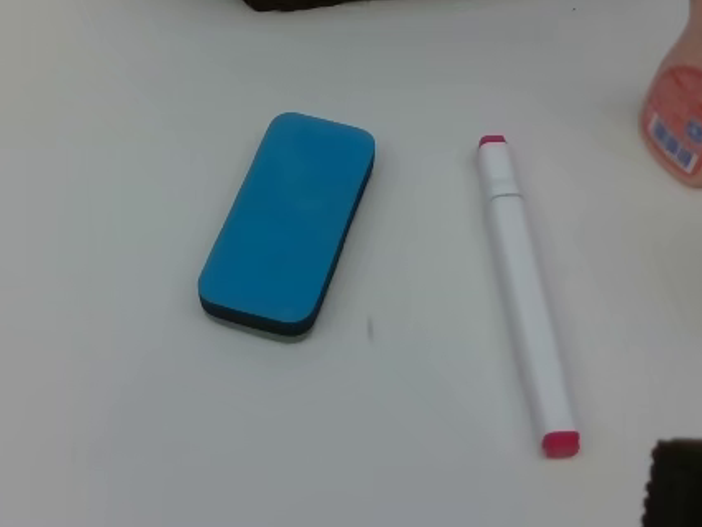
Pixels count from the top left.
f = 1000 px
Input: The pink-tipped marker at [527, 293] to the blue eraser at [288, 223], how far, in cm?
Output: 10.1 centimeters
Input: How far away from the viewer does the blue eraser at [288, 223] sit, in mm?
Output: 415 millimeters
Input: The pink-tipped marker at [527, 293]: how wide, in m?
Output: 0.016 meters
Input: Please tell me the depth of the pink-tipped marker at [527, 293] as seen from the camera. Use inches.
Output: 15.9 inches
